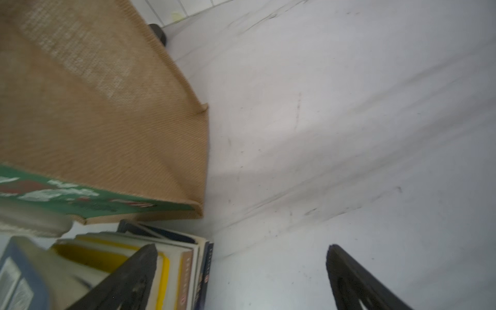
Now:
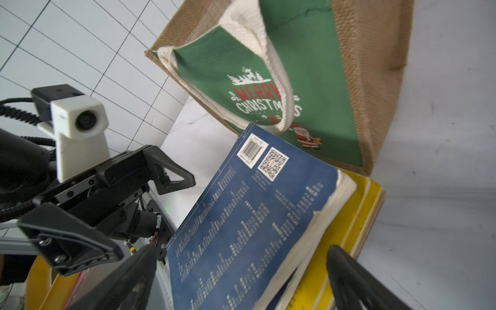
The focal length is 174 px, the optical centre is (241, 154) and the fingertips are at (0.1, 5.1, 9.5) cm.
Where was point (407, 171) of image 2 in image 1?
[225, 201]
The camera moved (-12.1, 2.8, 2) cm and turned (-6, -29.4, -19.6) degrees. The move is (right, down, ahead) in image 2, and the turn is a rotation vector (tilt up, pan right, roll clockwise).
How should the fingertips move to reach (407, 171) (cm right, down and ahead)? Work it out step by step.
Same point in image 1: (225, 201)
Lens distortion: small
Corrected for the turn = (225, 201) rotated by (6, 29.4, 19.6) degrees = (303, 192)
Parallax in x = 303 - 407 = -104 px
Pixels from centre = 303 - 241 = 62 px
Depth = (focal length * move right - pixels from centre * move ahead) / parallax = (174 * (-12.1) - 62 * 2) / (-104) = (-2105.4 - 124) / (-104) = -2229.4 / (-104) = 21.4 cm
Right of the camera: about 20.6 cm
Down from the camera: about 1.9 cm
From the fingertips = (right, down, depth) - fingertips = (20.6, 1.9, 21.4) - (0.1, 5.1, 9.5) = (20.5, -3.2, 11.9) cm
Between the fingers? no
